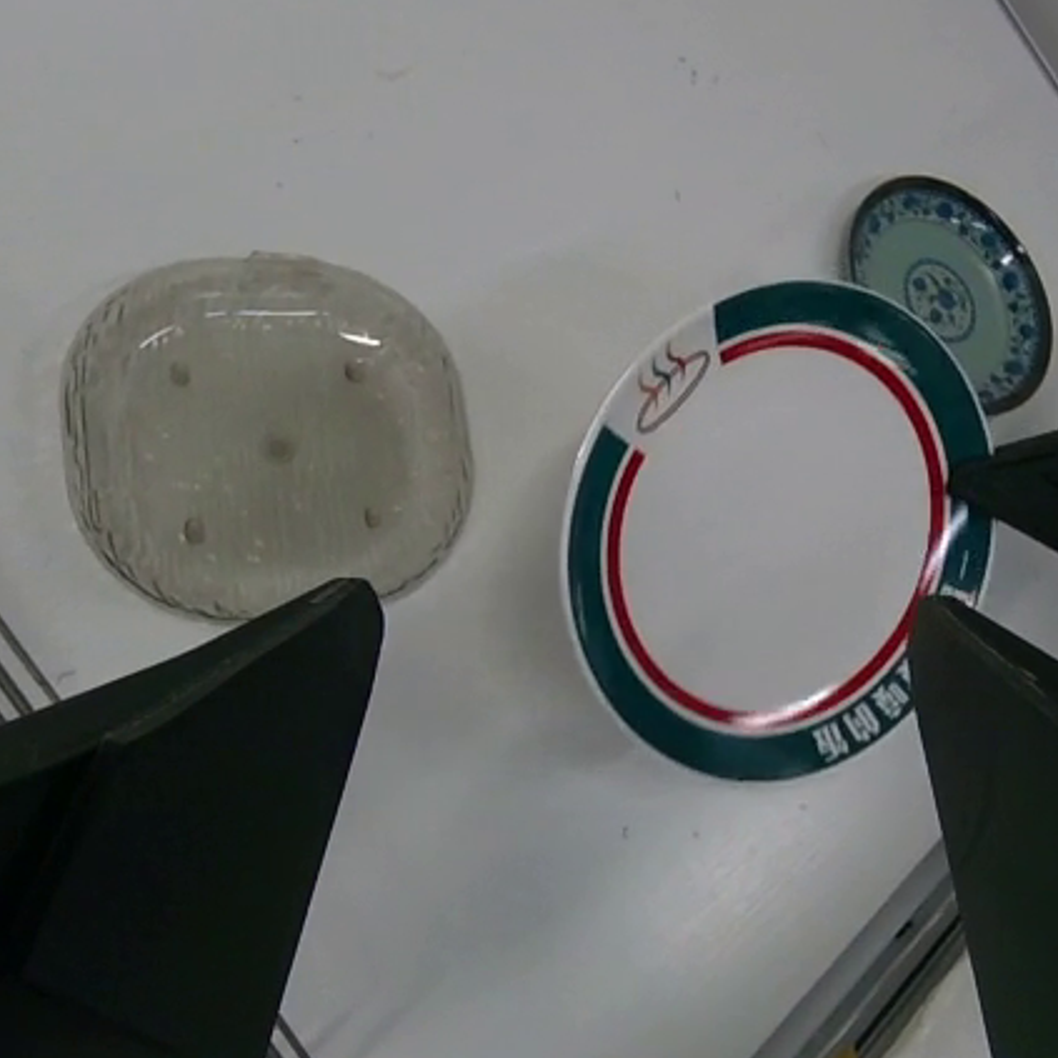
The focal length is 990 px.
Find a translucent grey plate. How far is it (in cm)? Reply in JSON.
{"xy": [263, 413], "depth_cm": 38.5}
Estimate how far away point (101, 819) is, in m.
0.081
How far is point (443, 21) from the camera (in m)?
0.477
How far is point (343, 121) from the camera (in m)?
0.437
